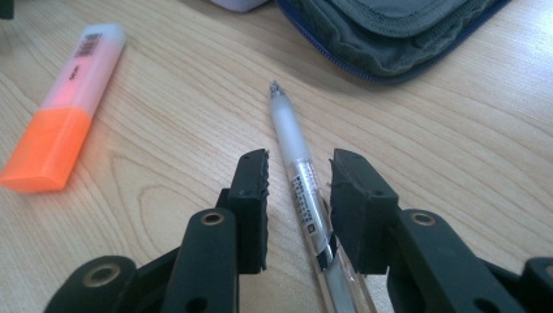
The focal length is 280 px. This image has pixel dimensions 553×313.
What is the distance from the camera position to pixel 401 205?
0.112m

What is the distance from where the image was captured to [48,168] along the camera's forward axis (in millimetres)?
119

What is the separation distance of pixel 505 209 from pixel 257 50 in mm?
148

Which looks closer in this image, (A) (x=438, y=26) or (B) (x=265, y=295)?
(B) (x=265, y=295)

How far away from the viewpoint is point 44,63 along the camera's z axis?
187 mm

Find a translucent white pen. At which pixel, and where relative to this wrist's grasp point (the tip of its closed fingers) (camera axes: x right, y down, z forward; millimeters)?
(300,172), offset (1, 0, 2)

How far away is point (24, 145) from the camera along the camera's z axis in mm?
125

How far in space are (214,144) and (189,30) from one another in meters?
0.103

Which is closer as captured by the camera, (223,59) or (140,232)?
(140,232)

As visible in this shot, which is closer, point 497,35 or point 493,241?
point 493,241

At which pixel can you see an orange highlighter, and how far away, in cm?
[64,108], 13.6 cm

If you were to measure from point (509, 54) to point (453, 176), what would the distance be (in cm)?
9.4

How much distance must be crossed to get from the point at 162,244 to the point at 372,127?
10.6 cm

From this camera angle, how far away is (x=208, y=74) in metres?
0.166

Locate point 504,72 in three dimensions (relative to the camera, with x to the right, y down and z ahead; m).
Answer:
(0.121, -0.044, 0.149)

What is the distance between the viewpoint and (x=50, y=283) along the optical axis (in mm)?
106

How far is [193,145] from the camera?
13.7cm

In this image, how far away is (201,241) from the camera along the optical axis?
60mm

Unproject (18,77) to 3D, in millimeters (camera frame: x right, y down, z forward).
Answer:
(-165, -50, 180)
